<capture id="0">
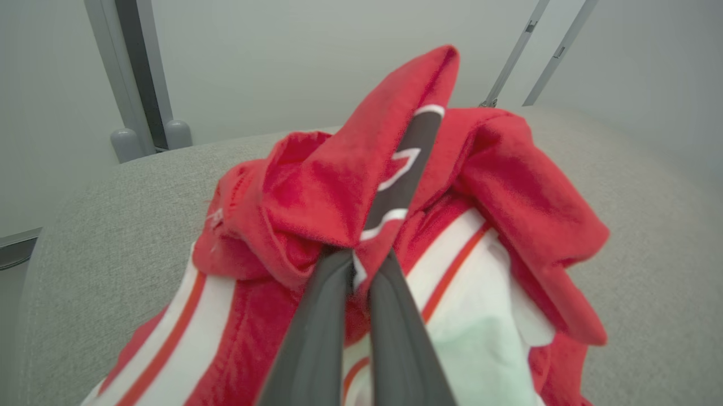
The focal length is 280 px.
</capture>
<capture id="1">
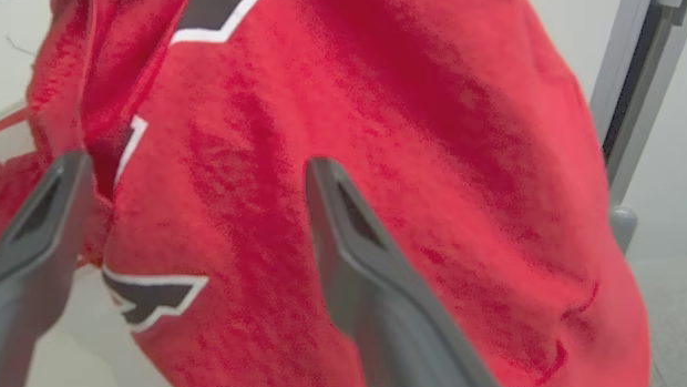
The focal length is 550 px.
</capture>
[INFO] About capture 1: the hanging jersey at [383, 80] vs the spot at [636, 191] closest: The hanging jersey at [383, 80].
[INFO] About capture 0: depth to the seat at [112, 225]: 0.194 m.
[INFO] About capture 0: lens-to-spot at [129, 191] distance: 0.223 m.
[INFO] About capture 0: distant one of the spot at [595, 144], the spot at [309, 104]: The spot at [309, 104].
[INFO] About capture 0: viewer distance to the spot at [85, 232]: 0.190 m.
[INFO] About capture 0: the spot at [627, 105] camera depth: 0.755 m.
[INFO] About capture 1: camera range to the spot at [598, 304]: 0.136 m.
